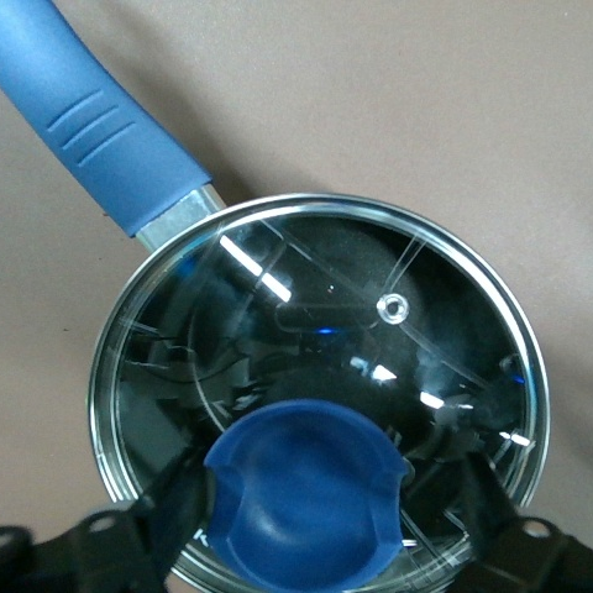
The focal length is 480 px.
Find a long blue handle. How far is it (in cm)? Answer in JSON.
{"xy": [115, 148], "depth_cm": 15.8}
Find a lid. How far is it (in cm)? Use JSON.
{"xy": [345, 302], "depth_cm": 18.6}
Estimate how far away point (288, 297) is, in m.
0.185
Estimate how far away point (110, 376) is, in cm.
17.5
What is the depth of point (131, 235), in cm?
17.3
